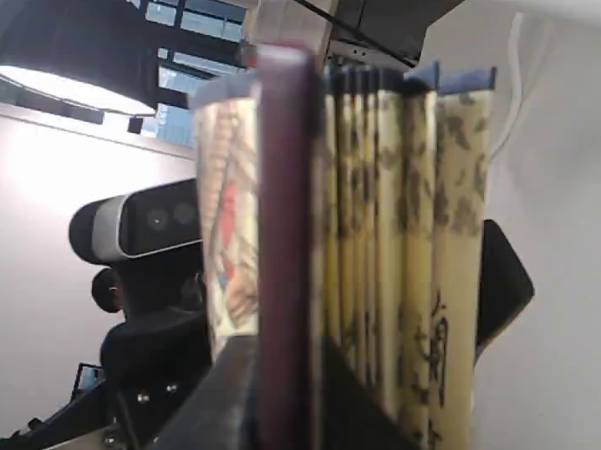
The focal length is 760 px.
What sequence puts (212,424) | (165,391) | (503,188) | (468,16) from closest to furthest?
(212,424) < (165,391) < (503,188) < (468,16)

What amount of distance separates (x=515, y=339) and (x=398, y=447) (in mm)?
477

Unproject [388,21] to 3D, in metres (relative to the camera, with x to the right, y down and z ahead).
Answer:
(0.293, -0.682, 2.550)

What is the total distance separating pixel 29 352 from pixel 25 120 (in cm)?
151.4

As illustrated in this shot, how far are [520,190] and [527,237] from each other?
0.048 m

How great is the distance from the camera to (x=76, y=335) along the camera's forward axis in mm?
4807

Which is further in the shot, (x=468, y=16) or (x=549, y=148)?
(x=468, y=16)

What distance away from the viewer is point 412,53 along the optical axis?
8.312 feet

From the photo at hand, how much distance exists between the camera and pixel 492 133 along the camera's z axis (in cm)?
67.4

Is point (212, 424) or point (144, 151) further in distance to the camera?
point (144, 151)

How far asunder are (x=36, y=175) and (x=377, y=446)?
16.907 feet

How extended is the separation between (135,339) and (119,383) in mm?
15

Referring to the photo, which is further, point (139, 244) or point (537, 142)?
point (537, 142)

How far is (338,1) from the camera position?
2.466 meters

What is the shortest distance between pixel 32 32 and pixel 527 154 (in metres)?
3.311

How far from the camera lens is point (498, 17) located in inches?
28.70

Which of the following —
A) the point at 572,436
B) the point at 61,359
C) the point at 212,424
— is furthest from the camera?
the point at 61,359

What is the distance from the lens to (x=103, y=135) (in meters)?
5.159

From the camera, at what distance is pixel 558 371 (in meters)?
0.468

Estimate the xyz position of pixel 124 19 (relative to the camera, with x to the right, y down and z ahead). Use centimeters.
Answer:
(-81.3, -95.2, 349.6)

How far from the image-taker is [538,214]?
544 mm

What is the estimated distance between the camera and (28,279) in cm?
483.3

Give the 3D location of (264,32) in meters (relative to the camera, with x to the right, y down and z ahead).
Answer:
(-0.133, -0.711, 2.805)
